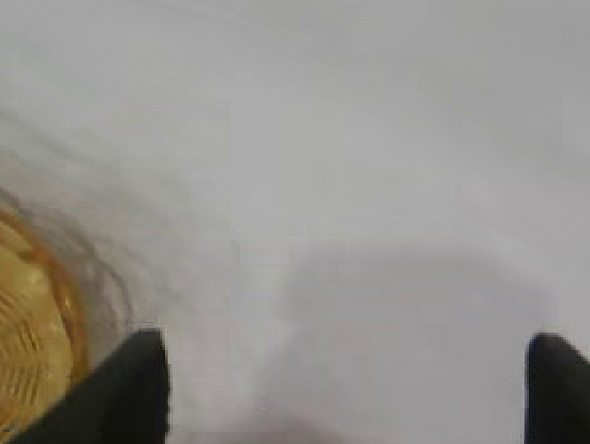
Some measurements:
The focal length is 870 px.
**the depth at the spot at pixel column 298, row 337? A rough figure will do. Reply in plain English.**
Depth: 30cm.

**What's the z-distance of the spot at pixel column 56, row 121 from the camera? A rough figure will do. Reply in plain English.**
Roughly 32cm from the viewpoint.

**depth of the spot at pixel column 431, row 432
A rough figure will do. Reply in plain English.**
I'd say 30cm.

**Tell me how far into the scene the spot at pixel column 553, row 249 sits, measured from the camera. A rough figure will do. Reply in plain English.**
Looks like 31cm.

